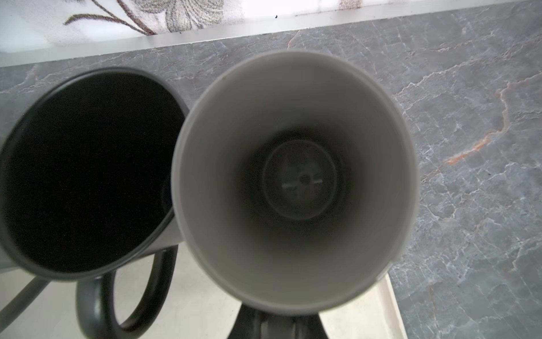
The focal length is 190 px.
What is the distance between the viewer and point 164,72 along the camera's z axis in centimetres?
21.0

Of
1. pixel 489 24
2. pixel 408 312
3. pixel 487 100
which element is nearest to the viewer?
pixel 408 312

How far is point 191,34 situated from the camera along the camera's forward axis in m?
0.235

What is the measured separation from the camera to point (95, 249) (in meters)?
0.098

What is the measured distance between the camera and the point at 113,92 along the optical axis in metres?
0.101

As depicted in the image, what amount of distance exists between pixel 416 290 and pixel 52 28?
46.3 cm

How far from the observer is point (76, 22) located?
23.5 centimetres

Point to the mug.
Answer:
(295,182)

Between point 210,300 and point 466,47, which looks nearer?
point 210,300

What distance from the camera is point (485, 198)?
0.167m

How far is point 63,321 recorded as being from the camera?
0.518 feet

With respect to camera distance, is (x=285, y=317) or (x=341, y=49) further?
(x=341, y=49)

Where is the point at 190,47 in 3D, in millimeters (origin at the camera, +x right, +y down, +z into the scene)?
(-90, -128, 217)

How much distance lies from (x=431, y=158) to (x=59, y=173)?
272mm

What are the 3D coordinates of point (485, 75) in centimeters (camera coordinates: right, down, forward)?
(22.8, -9.3, 19.4)

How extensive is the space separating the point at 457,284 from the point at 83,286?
245 millimetres

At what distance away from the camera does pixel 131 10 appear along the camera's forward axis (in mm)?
230

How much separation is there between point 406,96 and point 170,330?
289 mm
